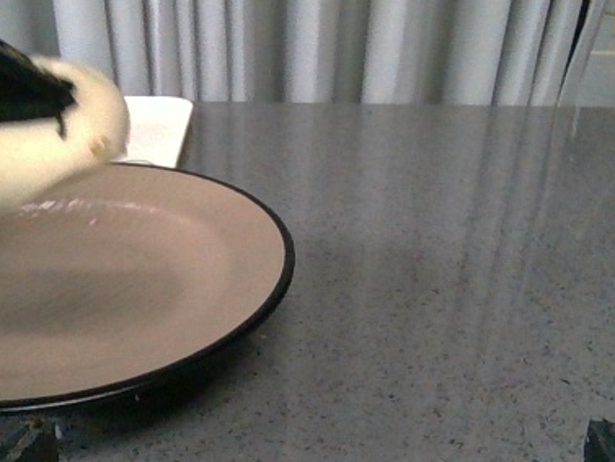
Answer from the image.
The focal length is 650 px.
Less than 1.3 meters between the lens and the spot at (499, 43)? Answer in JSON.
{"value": true}
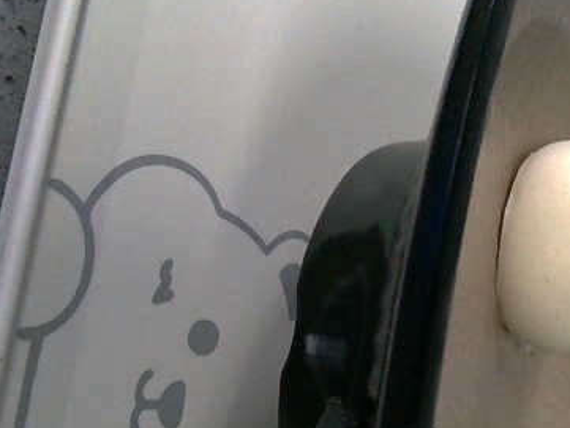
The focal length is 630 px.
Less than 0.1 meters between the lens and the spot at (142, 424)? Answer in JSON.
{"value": false}
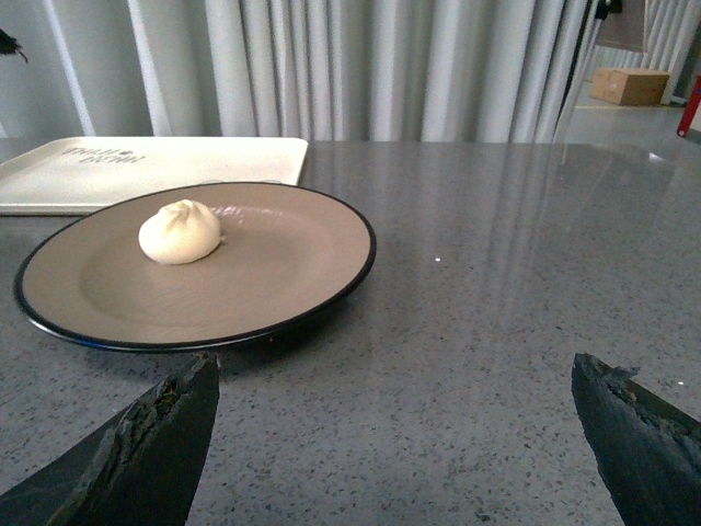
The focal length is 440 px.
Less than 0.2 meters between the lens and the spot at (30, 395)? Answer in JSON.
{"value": false}
